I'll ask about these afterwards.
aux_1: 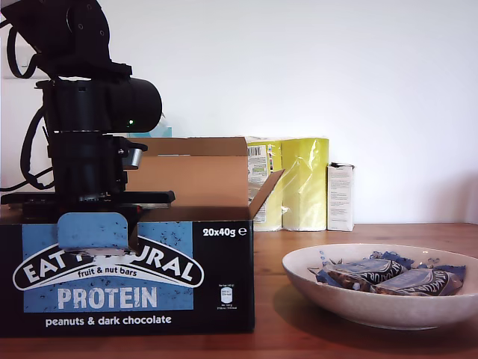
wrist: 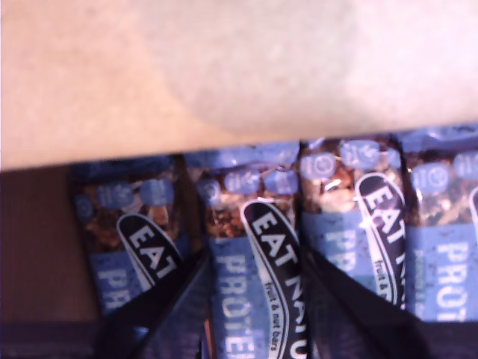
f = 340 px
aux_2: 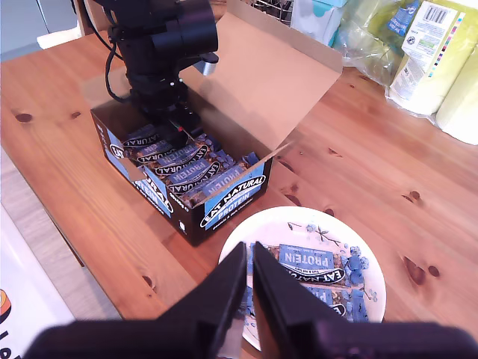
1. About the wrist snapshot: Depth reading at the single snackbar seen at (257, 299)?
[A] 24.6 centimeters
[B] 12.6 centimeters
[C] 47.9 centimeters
B
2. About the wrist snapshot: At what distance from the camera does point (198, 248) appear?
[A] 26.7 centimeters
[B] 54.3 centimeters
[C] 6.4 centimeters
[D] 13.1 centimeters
D
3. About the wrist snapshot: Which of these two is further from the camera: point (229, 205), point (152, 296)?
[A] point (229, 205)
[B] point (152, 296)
A
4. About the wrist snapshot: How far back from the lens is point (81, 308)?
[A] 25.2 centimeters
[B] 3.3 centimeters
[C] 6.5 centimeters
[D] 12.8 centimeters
D
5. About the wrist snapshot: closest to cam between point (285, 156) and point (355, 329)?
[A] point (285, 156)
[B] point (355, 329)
B
